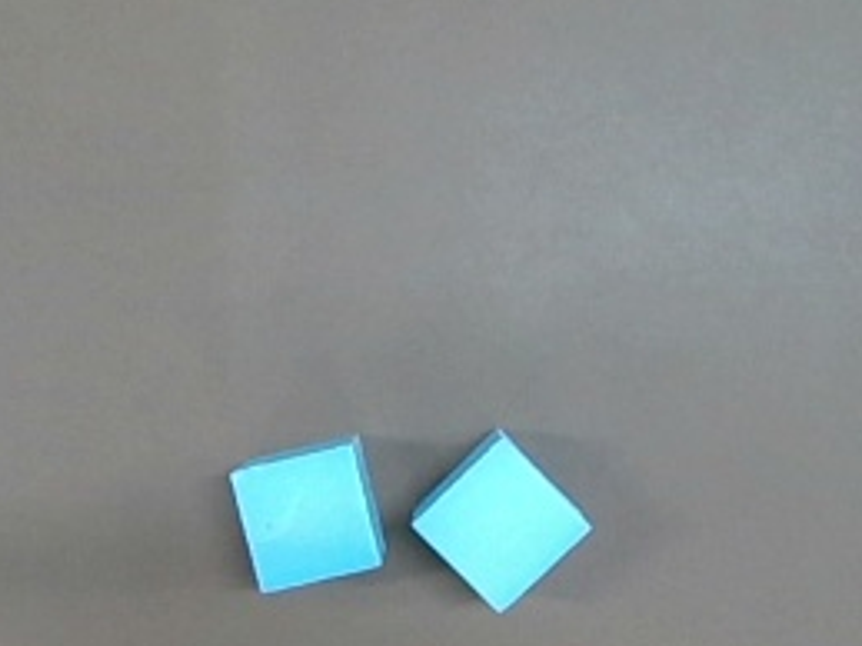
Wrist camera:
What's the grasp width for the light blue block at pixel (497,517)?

6.4 cm

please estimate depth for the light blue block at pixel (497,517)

60.8 cm

